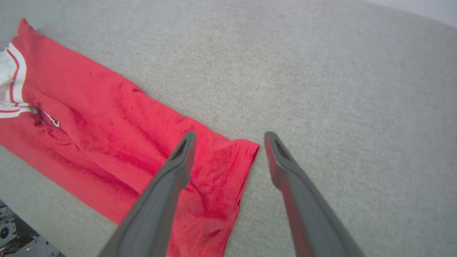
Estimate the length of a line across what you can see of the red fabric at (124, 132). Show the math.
True span ≈ 13.1 cm
Opposite edges: (86, 203), (145, 94)
Span in pixels = √((145 − 86)² + (203 − 94)²) = 124 px
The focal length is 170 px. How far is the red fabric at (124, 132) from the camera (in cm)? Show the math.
Distance from the camera = focal length × true span / span in pixels = 170 × 13.1 / 124 = 18.0 cm
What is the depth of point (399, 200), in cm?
15.9
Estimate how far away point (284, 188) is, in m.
0.077
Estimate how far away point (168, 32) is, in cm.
25.4
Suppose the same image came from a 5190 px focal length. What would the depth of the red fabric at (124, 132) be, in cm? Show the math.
Distance from the camera = focal length × true span / span in pixels = 5190 × 13.1 / 124 = 548.3 cm
